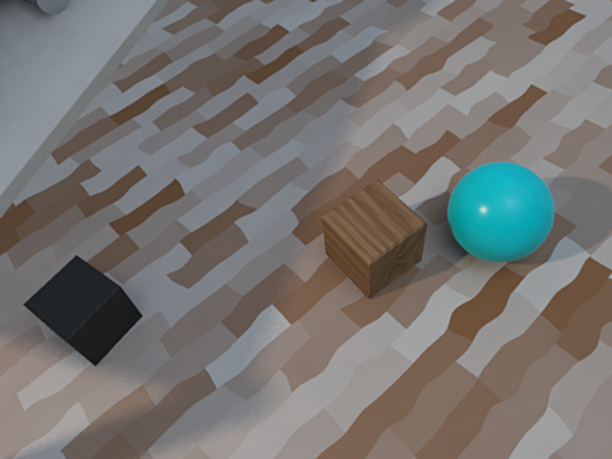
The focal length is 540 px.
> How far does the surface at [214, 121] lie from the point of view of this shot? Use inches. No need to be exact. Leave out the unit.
13
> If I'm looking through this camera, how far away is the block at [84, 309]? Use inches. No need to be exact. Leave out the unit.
9
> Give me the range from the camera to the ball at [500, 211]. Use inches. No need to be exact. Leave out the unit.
9
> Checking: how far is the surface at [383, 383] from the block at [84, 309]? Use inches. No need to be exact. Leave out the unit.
5
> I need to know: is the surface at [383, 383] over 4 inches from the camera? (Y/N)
Y
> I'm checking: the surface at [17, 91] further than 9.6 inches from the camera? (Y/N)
Y
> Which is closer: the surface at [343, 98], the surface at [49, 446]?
surface at [49, 446]
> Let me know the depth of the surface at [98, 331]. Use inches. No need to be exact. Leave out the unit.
9
